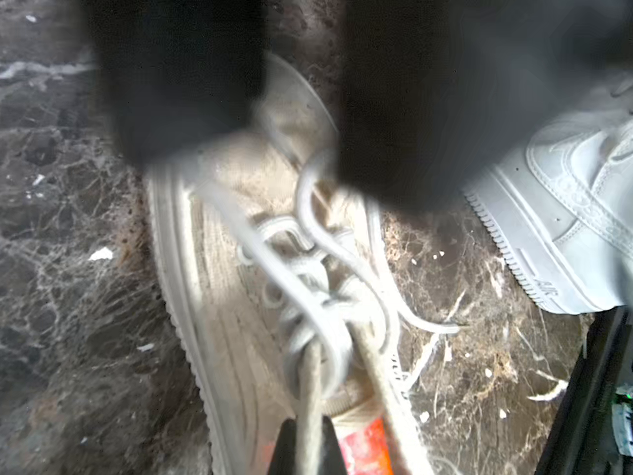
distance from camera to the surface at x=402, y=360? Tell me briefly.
Somewhere near 199 mm.

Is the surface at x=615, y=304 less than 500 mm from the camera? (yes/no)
Yes.

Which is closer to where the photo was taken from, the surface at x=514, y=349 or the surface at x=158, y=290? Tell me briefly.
Going with the surface at x=158, y=290.

